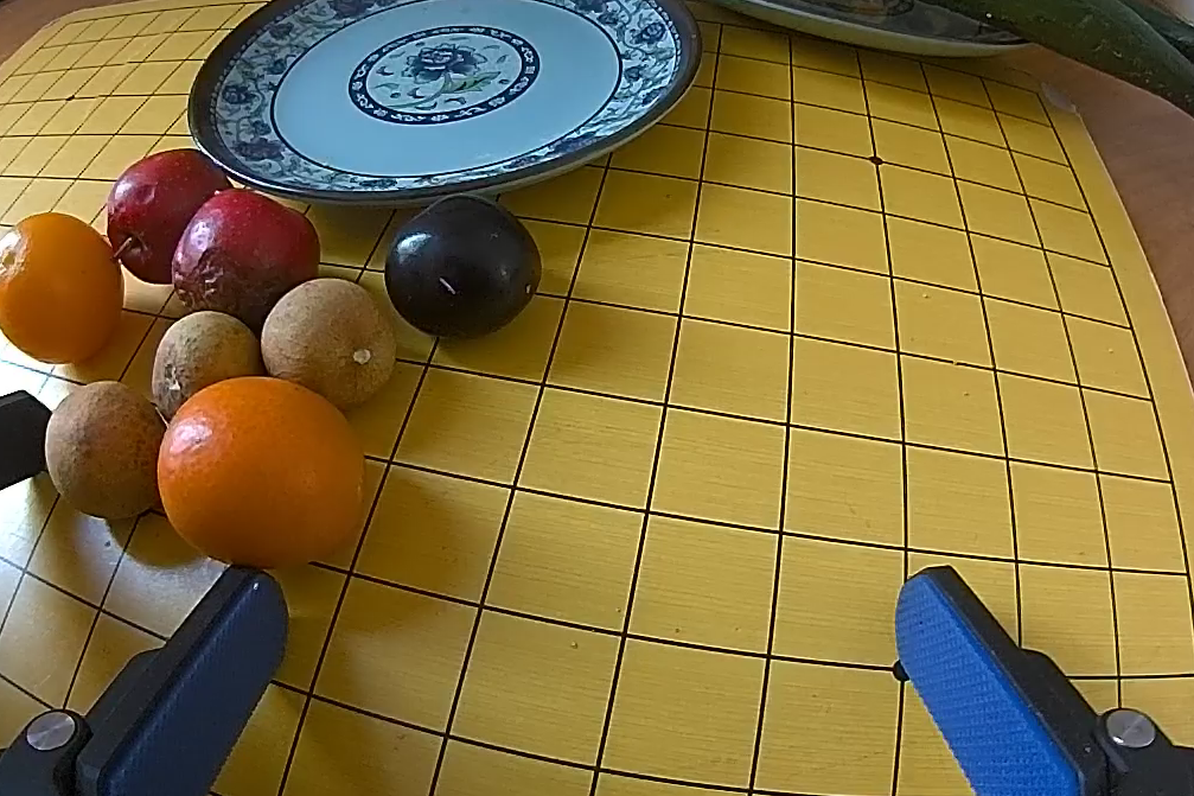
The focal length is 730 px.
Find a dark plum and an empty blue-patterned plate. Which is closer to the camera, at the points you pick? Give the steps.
Dark plum: pixel (463, 266), depth ≈ 13.0 cm
Empty blue-patterned plate: pixel (445, 74), depth ≈ 20.0 cm
Compare the depths: 13.0 < 20.0
Closer: dark plum
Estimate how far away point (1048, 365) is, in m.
0.145
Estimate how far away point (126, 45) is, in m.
0.238
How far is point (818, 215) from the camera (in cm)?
17.1
